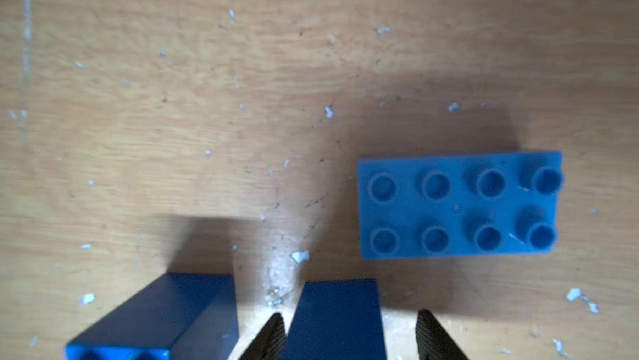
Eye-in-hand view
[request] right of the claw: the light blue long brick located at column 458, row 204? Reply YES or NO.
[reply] YES
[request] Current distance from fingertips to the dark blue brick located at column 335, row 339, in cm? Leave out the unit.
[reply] 2.5
